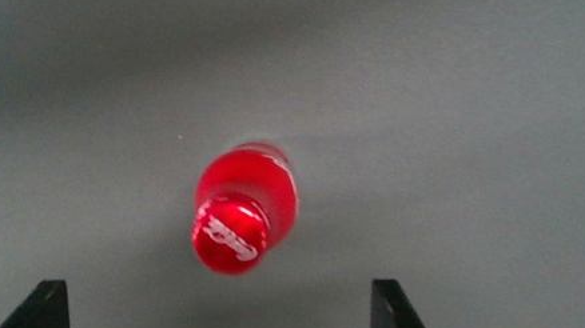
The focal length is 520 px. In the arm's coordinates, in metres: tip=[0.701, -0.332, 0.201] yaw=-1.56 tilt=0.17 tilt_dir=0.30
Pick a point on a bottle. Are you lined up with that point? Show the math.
Bottle: pixel (245, 202)
Where the gripper would land: (222, 267)
Offset right in the picture ~ 0.007 m
Offset up in the picture ~ 0.023 m
Picture right, in the arm's axes = (cos(yaw), sin(yaw)) = (cos(-1.56), sin(-1.56)) = (0.011, -1.000)
Picture up, in the arm's axes = (-sin(yaw), cos(yaw)) = (1.000, 0.011)
Move = offset right * picture right + offset up * picture up = 0.007 * (0.011, -1.000) + 0.023 * (1.000, 0.011) = (0.023, -0.007) m
Goal = tip + move = (0.701, -0.332) + (0.023, -0.007) = (0.724, -0.339) m
Distance to move = sqrt(0.023**2 + (-0.007)**2) = 0.024 m
Lined up (within 0.02 m)? 0.024 >= 0.02, so no
